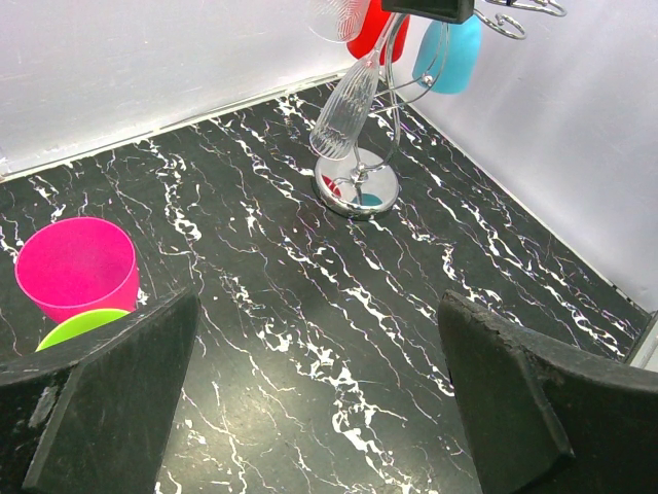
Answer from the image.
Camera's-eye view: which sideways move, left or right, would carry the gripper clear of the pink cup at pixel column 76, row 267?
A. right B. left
A. right
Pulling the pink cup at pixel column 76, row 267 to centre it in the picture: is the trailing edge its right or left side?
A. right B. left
B. left
